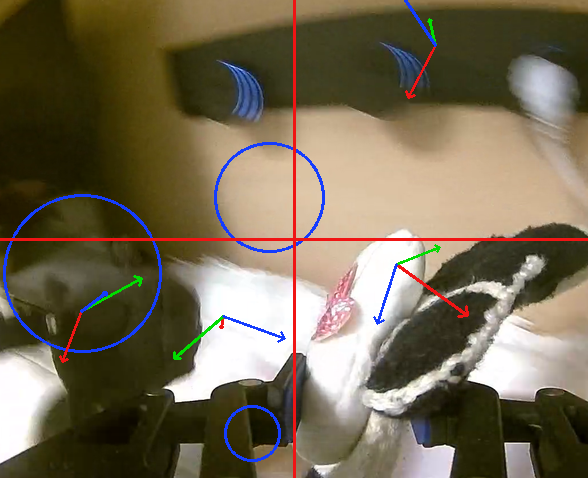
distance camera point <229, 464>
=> 6.2 centimeters
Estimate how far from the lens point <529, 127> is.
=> 28.6 centimeters
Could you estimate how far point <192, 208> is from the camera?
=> 48.4 centimeters
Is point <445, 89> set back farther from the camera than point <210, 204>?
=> no
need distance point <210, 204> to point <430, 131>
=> 25.1 centimeters
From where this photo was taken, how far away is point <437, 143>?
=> 32.9 centimeters
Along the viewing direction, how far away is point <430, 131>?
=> 32.8 centimeters
